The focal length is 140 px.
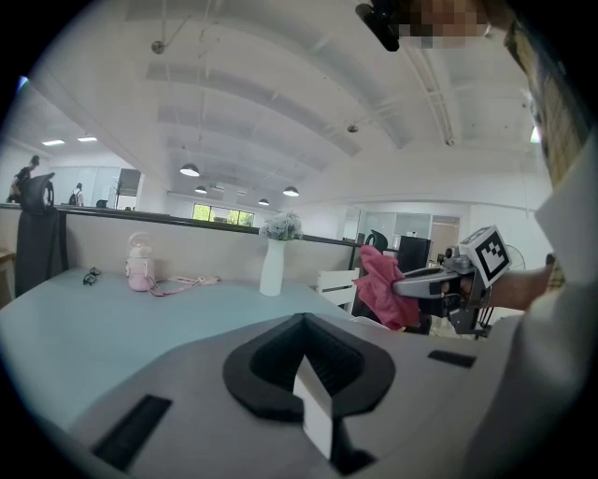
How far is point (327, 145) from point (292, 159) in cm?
120.1

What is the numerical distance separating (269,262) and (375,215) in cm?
464.8

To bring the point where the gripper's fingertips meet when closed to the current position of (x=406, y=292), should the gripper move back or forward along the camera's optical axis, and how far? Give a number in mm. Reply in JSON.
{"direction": "forward", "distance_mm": 68}

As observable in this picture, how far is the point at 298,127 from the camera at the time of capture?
289.8 centimetres

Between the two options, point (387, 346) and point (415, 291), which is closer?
point (387, 346)

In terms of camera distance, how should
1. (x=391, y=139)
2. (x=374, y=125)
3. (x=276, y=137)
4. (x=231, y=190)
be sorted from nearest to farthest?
(x=374, y=125) < (x=391, y=139) < (x=276, y=137) < (x=231, y=190)

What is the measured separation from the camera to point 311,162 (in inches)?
163.61

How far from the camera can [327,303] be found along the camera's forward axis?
1.882ft

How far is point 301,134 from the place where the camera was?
310.6 centimetres

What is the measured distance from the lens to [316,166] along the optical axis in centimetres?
429.6

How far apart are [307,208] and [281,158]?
188.4 centimetres

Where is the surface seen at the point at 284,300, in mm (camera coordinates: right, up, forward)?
(-64, -243, 542)

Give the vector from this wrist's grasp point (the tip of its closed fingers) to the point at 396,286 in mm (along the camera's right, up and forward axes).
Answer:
(145, -20, 83)

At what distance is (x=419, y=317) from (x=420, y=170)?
351.7 centimetres

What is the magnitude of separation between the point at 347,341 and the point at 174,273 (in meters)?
0.711

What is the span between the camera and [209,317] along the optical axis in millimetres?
338

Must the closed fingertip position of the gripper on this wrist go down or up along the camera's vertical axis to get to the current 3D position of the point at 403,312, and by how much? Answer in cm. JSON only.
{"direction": "down", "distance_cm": 5.9}

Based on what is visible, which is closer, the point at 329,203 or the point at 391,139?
the point at 391,139

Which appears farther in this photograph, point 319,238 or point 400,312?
point 319,238

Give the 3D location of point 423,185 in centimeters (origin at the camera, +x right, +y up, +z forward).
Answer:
(251.5, 112.7, 221.0)

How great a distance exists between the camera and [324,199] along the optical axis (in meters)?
4.250

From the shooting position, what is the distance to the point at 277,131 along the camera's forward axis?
3.074 metres

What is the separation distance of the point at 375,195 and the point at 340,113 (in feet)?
6.482

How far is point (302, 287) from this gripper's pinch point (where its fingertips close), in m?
0.634

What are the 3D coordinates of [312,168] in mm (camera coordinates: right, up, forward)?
(410, 2428, 4414)

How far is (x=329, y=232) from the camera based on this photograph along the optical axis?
4.258m

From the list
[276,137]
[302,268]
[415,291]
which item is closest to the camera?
[415,291]
